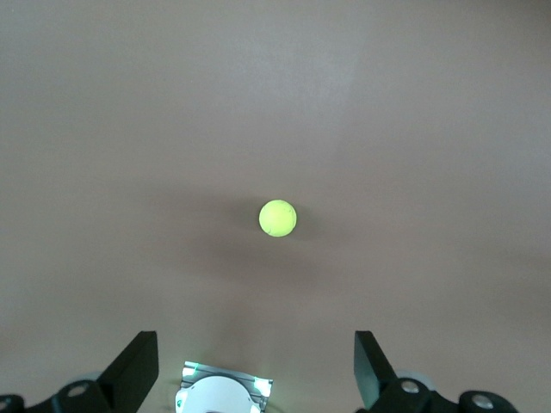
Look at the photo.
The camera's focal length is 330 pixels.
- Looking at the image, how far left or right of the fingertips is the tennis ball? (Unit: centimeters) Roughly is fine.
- 1 cm to the right.
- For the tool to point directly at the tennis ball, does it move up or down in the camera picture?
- Up.
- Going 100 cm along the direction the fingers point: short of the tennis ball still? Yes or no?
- No.
